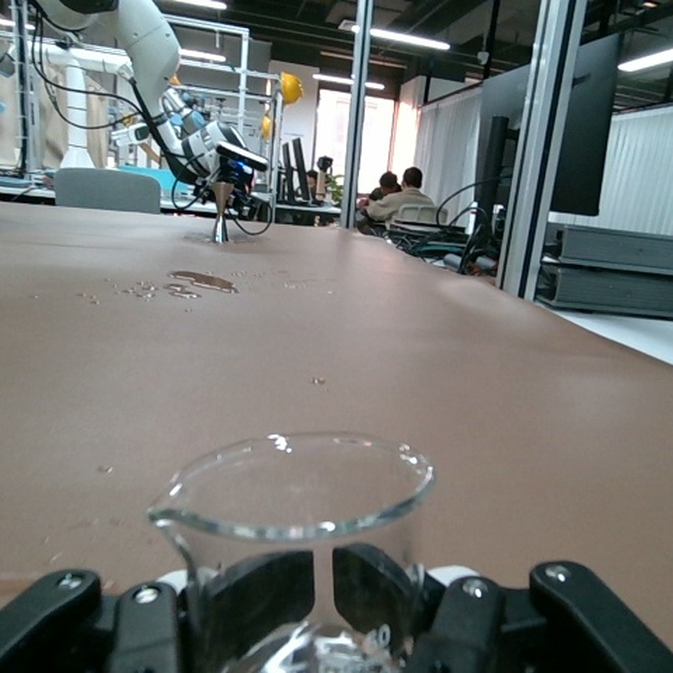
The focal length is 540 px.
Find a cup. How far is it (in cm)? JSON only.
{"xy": [293, 529], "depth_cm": 10.0}
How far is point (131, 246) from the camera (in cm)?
90.1
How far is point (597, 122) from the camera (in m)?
1.018
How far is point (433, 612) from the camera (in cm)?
11.5
